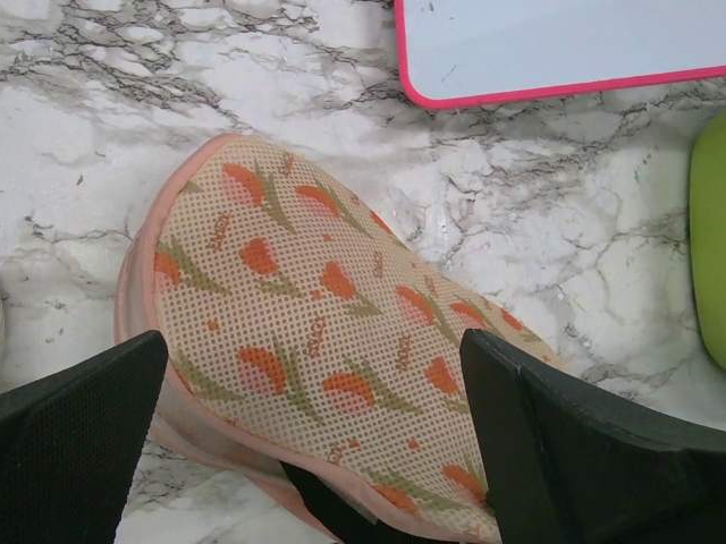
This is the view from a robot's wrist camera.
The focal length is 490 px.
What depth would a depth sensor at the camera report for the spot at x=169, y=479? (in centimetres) Approx. 28.7 cm.
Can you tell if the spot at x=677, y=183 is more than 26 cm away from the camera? Yes.
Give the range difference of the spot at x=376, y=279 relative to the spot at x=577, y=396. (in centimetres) Approx. 18.8 cm.
